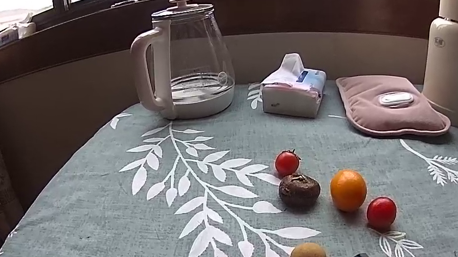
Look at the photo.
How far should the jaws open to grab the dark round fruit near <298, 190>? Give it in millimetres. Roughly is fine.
42 millimetres
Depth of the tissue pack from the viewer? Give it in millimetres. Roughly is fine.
461 millimetres
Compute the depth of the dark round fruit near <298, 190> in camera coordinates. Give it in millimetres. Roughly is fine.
290 millimetres
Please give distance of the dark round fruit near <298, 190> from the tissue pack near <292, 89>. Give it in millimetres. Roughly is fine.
232 millimetres
